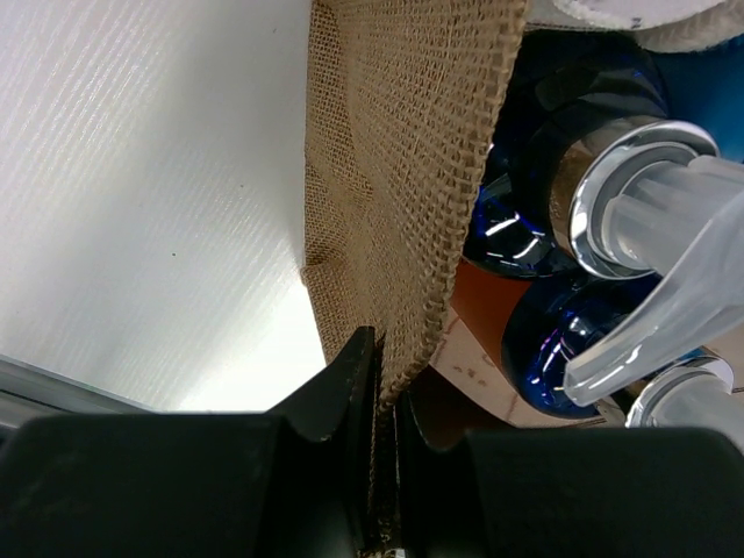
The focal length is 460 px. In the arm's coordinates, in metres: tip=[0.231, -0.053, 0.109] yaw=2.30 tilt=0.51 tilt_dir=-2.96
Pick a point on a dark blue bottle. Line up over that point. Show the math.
Dark blue bottle: pixel (577, 81)
Where the gripper would land: (350, 278)
Error right in the image ≈ 0.026 m
Error up in the image ≈ 0.079 m
Image right, in the arm's axes = (cos(yaw), sin(yaw)) = (cos(2.30), sin(2.30)) = (-0.666, 0.746)
Image up, in the arm's axes = (-sin(yaw), cos(yaw)) = (-0.746, -0.666)
Move = error right × image right + error up × image up = 0.026 × (-0.666, 0.746) + 0.079 × (-0.746, -0.666) = (-0.076, -0.033) m
Target = tip + move = (0.231, -0.053) + (-0.076, -0.033) = (0.155, -0.086) m
Length of the move = √((-0.076)² + (-0.033)²) = 0.083 m
Lined up before moving (within 0.02 m)? 0.083 ≥ 0.02, so no
